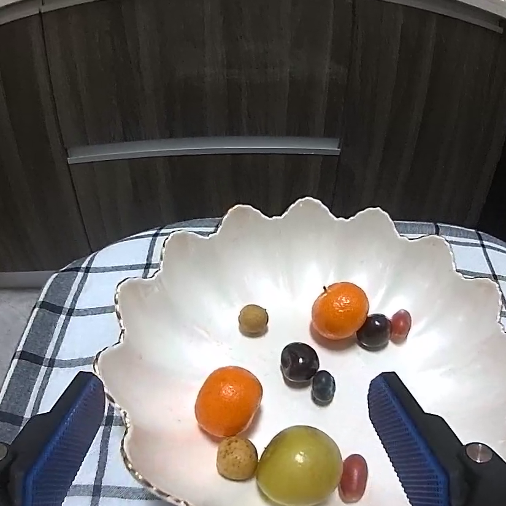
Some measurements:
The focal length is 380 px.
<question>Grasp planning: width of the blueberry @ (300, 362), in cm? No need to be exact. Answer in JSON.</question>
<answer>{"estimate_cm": 3}</answer>
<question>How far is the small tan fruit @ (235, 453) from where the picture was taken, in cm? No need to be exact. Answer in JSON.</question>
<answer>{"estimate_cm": 19}</answer>
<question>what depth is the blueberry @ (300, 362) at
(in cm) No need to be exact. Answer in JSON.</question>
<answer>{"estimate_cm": 25}</answer>
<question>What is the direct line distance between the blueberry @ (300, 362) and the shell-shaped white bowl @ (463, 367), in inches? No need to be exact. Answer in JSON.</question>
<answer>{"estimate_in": 5}</answer>
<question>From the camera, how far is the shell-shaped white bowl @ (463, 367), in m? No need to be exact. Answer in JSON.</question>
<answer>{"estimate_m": 0.24}</answer>
